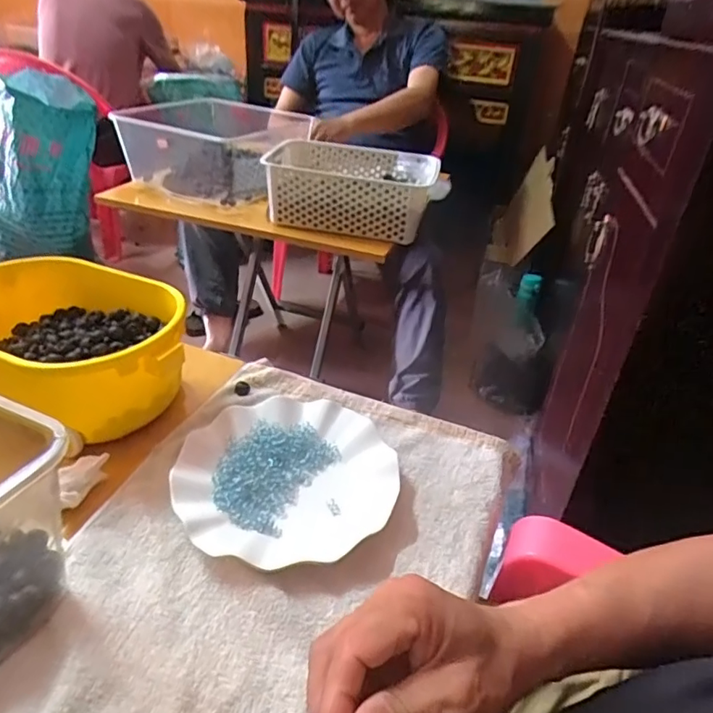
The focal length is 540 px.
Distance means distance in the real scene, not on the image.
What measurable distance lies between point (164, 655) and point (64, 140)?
1444 millimetres

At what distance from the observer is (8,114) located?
1329 mm

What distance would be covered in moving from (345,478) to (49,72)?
163.8 centimetres

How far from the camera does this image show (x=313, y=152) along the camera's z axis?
107.6 cm

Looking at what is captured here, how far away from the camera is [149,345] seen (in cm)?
45.1

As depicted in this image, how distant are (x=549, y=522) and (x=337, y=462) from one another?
0.619 ft

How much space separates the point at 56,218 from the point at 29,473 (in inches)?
56.33

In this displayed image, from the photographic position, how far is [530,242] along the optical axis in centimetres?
188.9

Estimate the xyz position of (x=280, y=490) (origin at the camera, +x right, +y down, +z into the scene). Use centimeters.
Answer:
(-6.4, 11.3, 45.4)

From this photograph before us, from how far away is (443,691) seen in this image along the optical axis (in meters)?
0.26

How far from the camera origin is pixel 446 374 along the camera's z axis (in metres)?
1.42

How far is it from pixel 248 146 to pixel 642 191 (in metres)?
0.79

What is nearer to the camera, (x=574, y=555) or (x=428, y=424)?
(x=574, y=555)

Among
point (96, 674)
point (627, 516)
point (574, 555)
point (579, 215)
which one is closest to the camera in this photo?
point (96, 674)

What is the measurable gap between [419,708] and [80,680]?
20.9cm

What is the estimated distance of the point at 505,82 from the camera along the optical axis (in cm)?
177.2

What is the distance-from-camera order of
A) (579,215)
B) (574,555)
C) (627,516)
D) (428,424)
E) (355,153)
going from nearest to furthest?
1. (574,555)
2. (428,424)
3. (627,516)
4. (355,153)
5. (579,215)

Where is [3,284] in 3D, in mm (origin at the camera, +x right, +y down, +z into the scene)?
(-361, -74, 554)

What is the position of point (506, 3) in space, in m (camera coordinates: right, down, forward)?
(0.434, -1.019, 1.561)

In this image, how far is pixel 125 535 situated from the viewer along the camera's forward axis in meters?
0.41

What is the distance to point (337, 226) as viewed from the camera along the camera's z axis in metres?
0.96

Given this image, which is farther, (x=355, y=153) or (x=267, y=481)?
(x=355, y=153)
